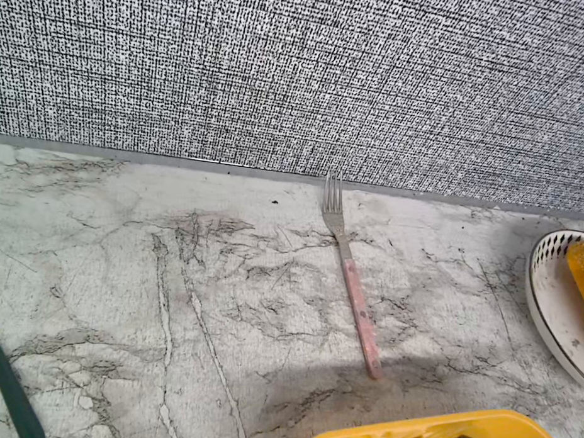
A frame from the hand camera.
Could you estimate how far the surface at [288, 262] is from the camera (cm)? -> Around 43.0cm
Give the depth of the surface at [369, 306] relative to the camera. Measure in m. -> Around 0.437m
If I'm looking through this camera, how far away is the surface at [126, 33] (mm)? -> Around 370mm
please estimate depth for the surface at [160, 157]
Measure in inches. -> Around 17.6in
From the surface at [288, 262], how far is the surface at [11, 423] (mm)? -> Around 270mm
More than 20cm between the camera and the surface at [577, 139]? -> Yes
